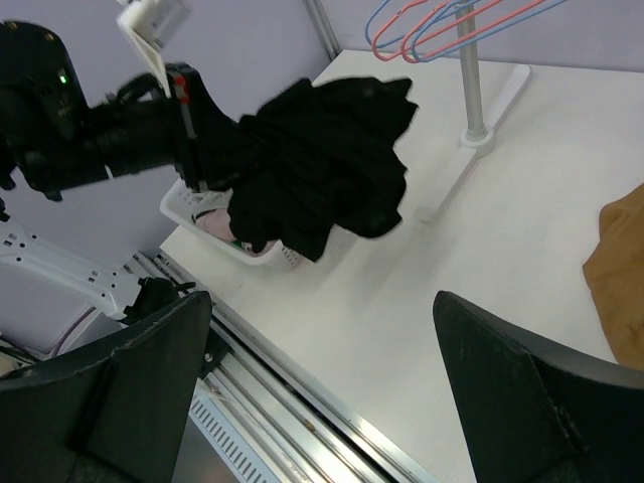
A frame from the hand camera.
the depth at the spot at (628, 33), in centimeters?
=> 61.2 cm from the camera.
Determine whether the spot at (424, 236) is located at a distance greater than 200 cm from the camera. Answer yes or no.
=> no
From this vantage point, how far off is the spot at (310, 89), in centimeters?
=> Depth: 38.5 cm.
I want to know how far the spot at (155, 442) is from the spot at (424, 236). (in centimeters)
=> roughly 56.8 cm
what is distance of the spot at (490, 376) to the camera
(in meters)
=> Somewhere near 0.099 m.
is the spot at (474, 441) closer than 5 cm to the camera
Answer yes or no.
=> no
